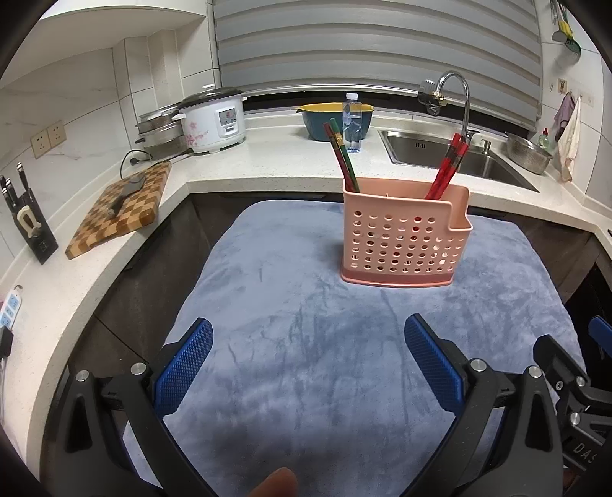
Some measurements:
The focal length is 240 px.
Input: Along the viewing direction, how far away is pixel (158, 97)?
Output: Approx. 808 mm.
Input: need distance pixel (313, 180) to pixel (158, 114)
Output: Approx. 697 mm.
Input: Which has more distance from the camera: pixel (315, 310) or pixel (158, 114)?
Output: Pixel (158, 114).
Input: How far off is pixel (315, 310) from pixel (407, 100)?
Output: Approx. 1054 mm.
